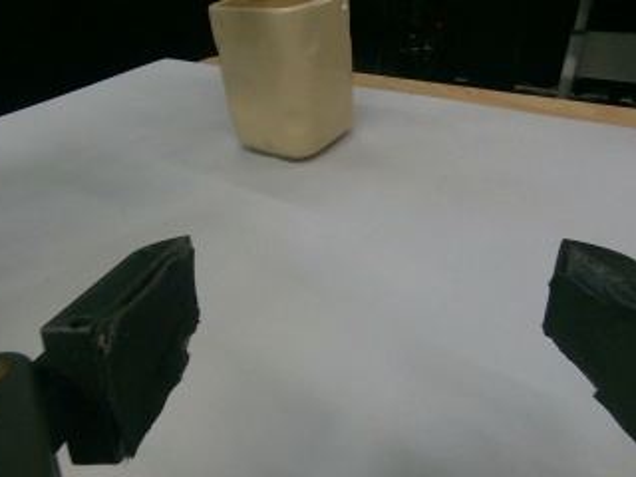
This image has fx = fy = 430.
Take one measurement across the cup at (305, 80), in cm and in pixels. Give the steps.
Physical span ≈ 10.0 cm
Edge pixels: (223, 80), (352, 80)
Span in the image = 352 - 223 = 129 px
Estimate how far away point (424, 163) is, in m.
0.323
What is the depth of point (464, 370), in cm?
18.2
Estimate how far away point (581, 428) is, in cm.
15.8
